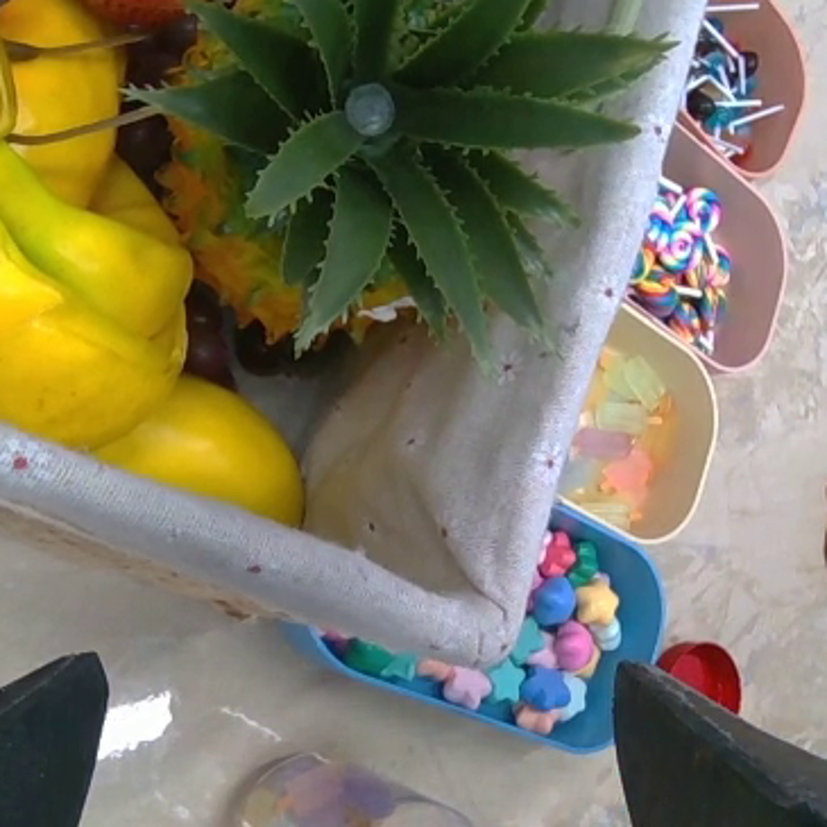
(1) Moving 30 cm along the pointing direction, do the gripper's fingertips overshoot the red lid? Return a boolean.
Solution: True
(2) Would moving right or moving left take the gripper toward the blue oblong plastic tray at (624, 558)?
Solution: Right
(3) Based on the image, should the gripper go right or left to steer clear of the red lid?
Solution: Left
